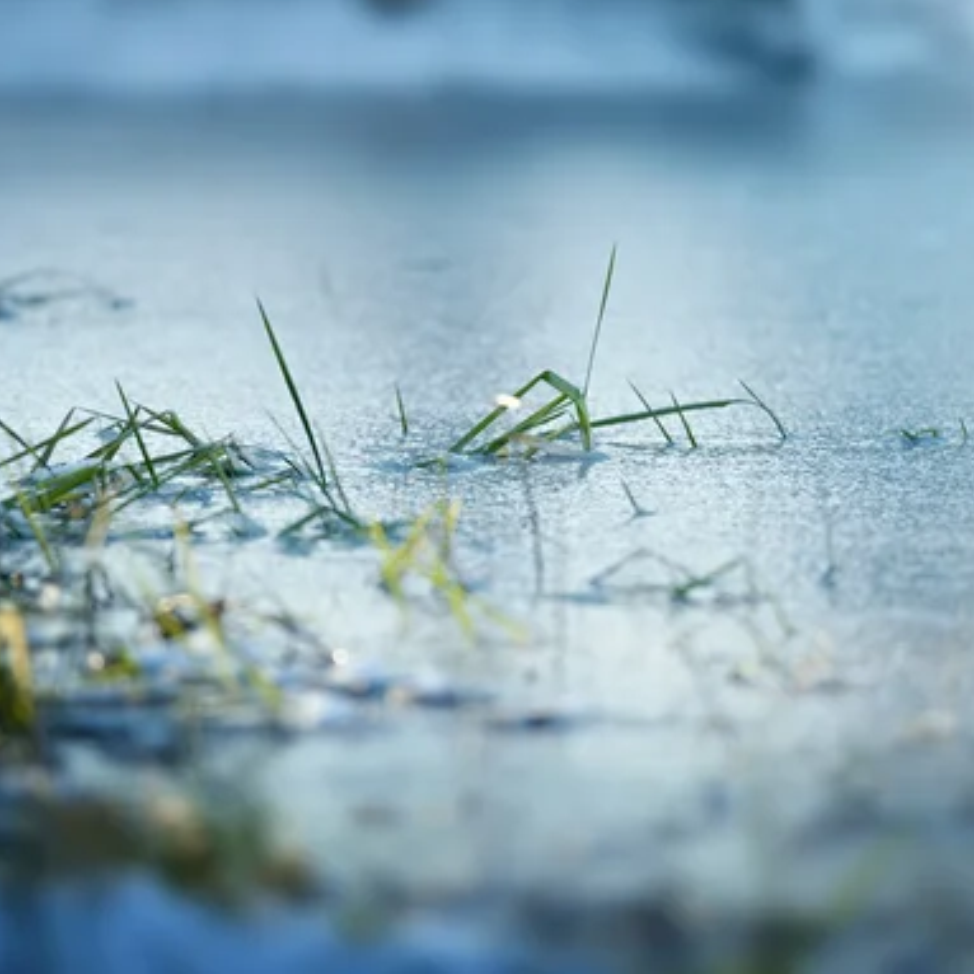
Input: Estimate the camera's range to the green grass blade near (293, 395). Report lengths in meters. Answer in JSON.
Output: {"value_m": 1.48}
